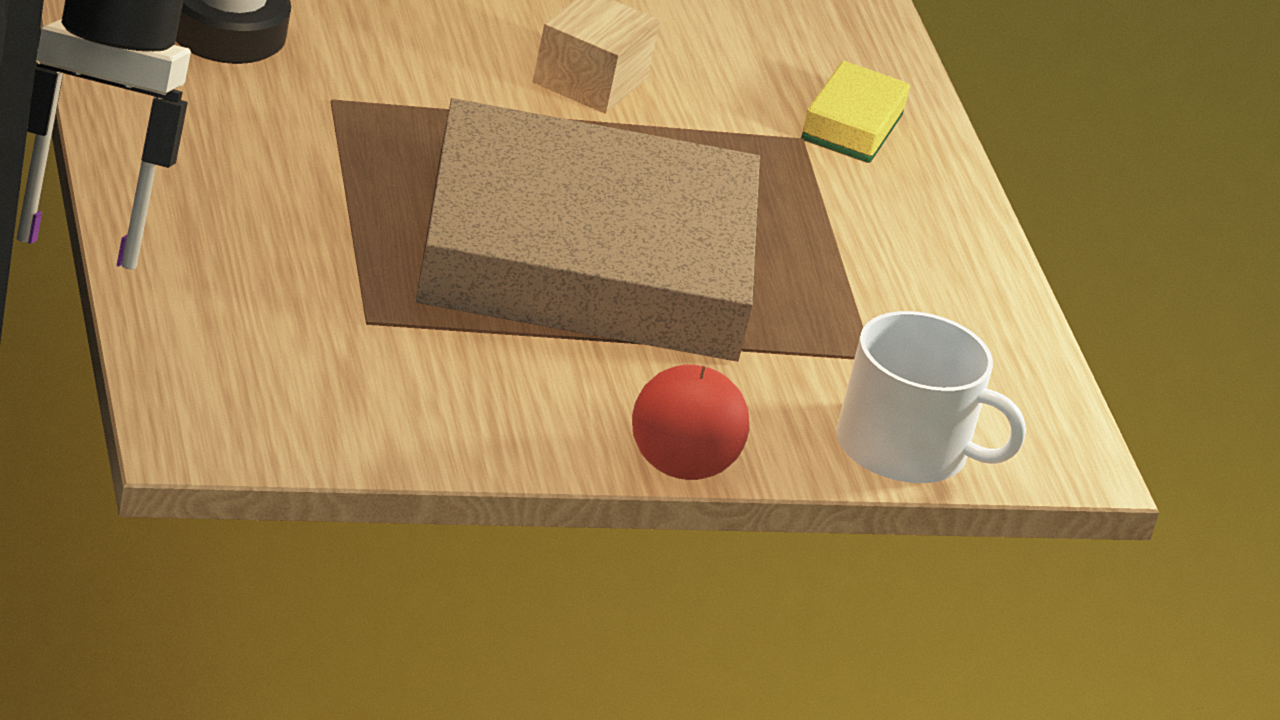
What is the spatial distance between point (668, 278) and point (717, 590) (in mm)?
874

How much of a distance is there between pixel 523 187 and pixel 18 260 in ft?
3.625

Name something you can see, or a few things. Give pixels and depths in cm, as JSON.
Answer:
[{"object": "block", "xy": [596, 52], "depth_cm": 324.2}, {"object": "sponge", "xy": [855, 111], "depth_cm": 327.9}]

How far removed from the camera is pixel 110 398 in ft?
9.362

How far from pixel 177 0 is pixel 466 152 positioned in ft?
1.353

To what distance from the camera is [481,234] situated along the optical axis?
3001mm

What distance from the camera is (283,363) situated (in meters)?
2.922

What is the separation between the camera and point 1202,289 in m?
4.396

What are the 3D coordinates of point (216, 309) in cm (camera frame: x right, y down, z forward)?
(-28.7, -3.4, 295.9)

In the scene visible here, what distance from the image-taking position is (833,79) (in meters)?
3.312

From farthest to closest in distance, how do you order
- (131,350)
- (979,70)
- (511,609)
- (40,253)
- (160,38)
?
(979,70) > (40,253) > (511,609) > (131,350) > (160,38)

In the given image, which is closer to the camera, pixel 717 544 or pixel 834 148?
pixel 834 148

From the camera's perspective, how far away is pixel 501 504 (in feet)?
9.356

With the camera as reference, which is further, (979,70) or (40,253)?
(979,70)

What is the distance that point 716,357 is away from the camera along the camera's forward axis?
3.018 metres

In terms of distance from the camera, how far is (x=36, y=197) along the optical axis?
2761 millimetres

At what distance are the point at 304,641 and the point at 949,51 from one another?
132.9cm

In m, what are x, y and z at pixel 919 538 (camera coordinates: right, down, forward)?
(0.253, 0.162, 3.953)
